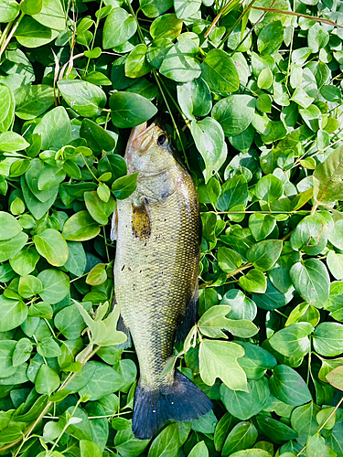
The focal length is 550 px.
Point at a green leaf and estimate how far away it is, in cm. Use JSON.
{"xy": [209, 144], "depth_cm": 58.2}
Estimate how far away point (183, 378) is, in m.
0.607
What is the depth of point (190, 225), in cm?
58.5
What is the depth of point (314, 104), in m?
0.672
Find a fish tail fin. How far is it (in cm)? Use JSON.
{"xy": [167, 406], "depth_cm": 59.8}
